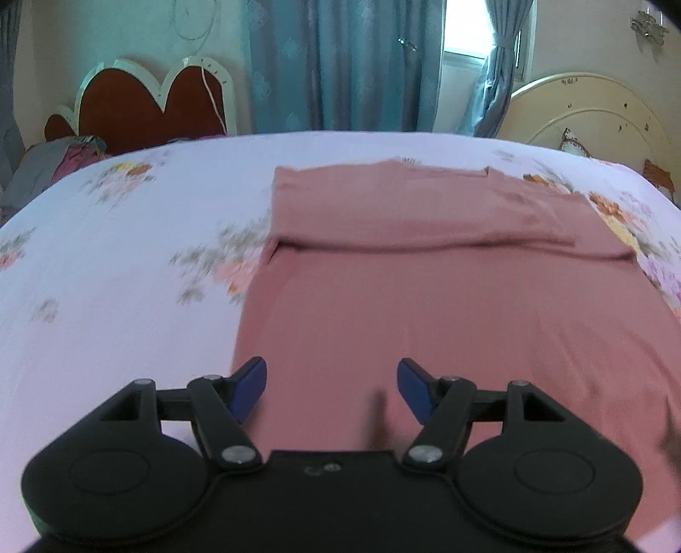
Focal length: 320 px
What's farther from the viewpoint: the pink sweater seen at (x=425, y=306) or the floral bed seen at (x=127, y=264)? floral bed
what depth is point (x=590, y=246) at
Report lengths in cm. 32.6
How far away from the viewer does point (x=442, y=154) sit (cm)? 53.5
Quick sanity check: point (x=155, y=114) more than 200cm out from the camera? No
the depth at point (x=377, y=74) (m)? 1.183
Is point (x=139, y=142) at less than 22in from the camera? No
